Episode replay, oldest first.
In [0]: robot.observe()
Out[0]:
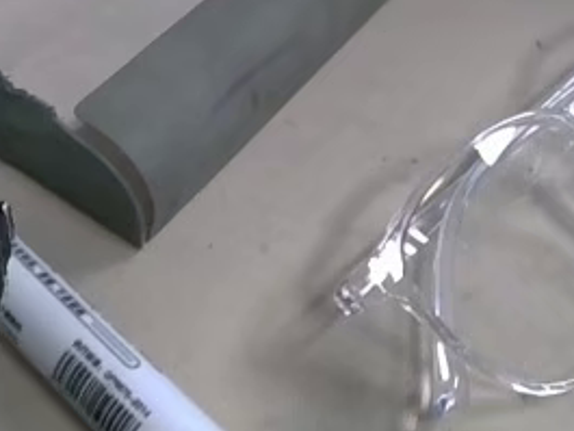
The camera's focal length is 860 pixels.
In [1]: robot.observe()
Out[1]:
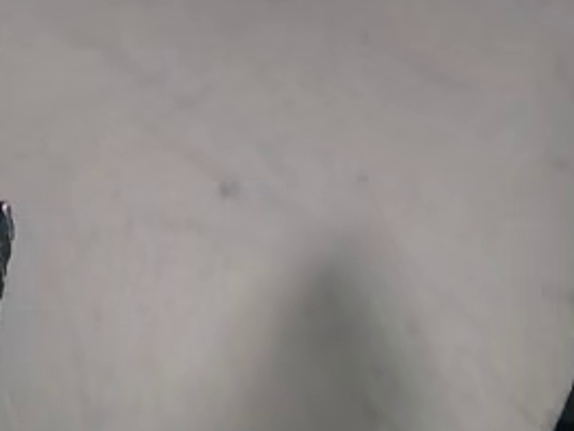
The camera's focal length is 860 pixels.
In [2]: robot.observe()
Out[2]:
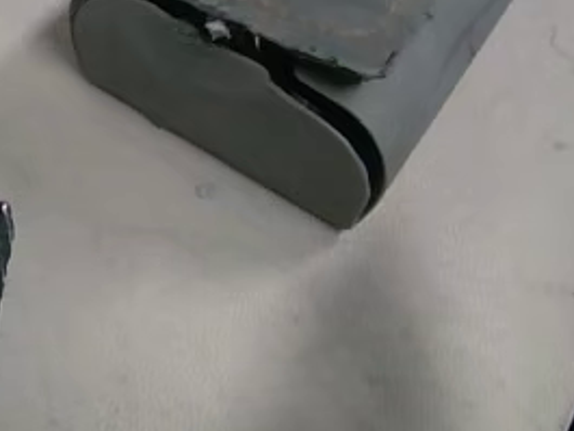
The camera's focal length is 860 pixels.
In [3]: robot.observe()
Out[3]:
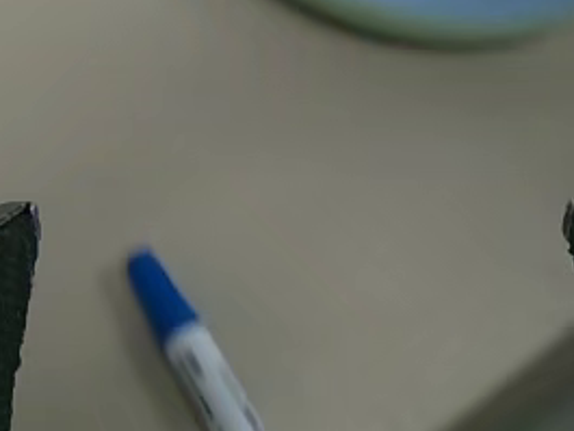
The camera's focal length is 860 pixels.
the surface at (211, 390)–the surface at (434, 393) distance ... 2.5 inches
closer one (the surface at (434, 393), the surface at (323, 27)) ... The surface at (434, 393)
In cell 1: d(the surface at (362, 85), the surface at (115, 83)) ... 1.7 inches
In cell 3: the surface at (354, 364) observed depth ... 9.7 inches
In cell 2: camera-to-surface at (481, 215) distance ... 5.1 inches
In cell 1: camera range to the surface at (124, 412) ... 4.3 inches
